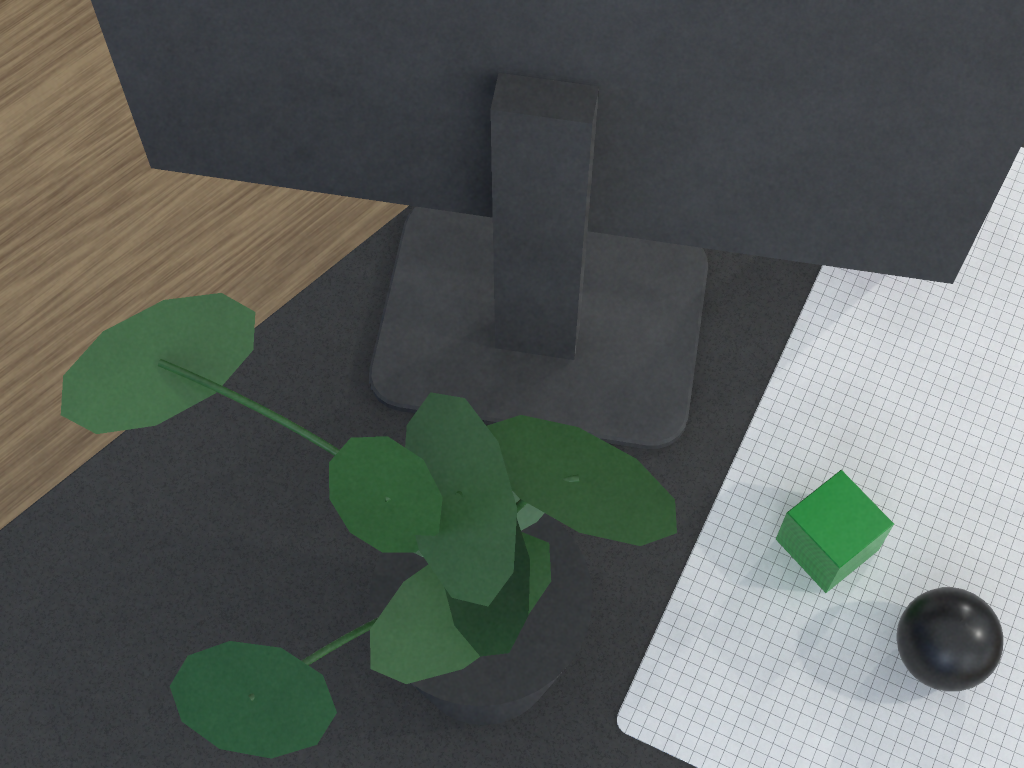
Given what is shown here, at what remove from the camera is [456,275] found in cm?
110.0

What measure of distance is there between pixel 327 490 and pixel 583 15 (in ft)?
1.276

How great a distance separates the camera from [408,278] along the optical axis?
1.098m

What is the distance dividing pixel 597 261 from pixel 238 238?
885 millimetres

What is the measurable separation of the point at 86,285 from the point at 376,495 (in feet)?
4.093

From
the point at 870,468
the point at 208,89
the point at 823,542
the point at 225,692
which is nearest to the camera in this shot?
the point at 225,692

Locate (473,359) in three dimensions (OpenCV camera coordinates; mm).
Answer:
(-26, -17, 1069)

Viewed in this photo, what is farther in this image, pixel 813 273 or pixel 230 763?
pixel 813 273

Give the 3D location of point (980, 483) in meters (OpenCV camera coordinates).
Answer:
(0.312, 0.066, 1.037)

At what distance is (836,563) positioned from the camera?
961 millimetres

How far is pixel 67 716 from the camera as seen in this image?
96.7 cm

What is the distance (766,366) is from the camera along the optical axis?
1.078 metres

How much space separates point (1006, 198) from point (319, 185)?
509 mm

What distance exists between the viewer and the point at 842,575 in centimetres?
99.1

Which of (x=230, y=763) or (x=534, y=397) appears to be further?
(x=534, y=397)

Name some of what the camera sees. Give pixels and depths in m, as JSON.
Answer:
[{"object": "ball", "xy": [950, 639], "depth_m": 0.925}]

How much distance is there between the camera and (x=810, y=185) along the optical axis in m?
0.889

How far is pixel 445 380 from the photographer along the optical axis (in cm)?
106.2
